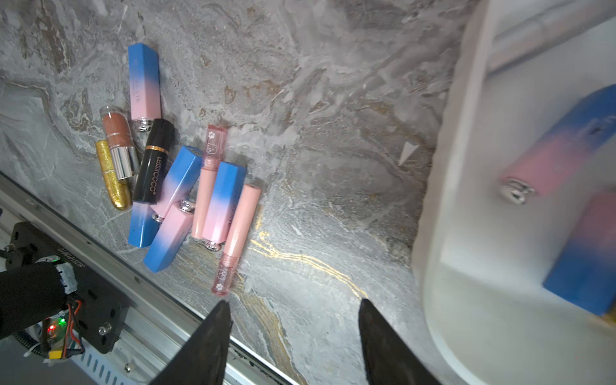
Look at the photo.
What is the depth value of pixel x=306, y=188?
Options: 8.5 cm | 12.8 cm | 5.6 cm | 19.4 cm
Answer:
19.4 cm
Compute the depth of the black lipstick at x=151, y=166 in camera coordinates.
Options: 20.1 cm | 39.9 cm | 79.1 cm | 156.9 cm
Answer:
20.1 cm
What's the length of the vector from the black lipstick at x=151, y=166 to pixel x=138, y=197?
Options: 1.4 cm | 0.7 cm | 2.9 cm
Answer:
2.9 cm
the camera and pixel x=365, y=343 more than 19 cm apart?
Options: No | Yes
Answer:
No
